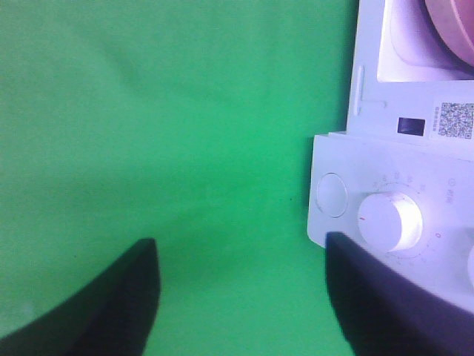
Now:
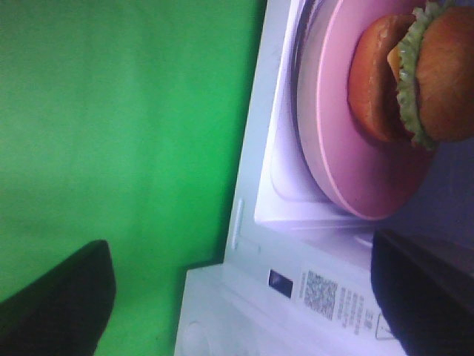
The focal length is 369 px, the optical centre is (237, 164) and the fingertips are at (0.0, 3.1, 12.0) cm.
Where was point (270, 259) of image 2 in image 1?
[398, 109]
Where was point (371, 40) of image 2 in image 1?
out of view
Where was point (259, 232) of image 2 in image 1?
[384, 87]
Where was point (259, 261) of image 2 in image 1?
[386, 114]
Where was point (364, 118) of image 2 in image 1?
out of view
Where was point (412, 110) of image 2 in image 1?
out of view
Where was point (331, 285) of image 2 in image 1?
[468, 107]
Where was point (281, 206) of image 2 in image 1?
[403, 68]
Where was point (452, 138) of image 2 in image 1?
out of view
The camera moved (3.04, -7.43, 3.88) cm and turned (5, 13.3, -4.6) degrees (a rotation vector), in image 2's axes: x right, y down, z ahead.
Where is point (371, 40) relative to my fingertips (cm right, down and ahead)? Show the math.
In image 1: out of view, so can't triangulate
Depth by eye ≈ 27.8 cm
Right of the camera ≈ 10.0 cm
Down from the camera ≈ -9.2 cm
Offset = (right, down, depth) − fingertips = (10.0, -9.2, 27.8) − (0.0, 3.1, 12.0) = (10.0, -12.3, 15.8) cm
Would the fingertips close on that exact spot? no
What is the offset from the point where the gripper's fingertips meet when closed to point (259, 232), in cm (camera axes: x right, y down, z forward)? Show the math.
In image 1: (384, 87)
Lens distortion: small
Without the rotation = (384, 87) rotated by (-5, -13.3, 4.6) degrees = (294, 132)
Shift in y = 132 − 232 = -100 px
Pixels from centre = 132 − 164 = -32 px
Depth = (focal length × move down − pixels from centre × move ahead) ÷ shift = (369 × (-7.43) − (-32) × 3.88) ÷ (-100) = (-2741.67 − (-124.16)) ÷ (-100) = -2617.51 ÷ (-100) = 26.2 cm
Right of the camera = (x − centre x) × depth ÷ focal length = (259 − 237) × 26.2 ÷ 369 = 1.6 cm
Down from the camera = (y − centre y) × depth ÷ focal length = (232 − 164) × 26.2 ÷ 369 = 4.8 cm
Offset = (right, down, depth) − fingertips = (1.6, 4.8, 26.2) − (0.0, 3.1, 12.0) = (1.6, 1.7, 14.2) cm
Would the fingertips close on that exact spot? no
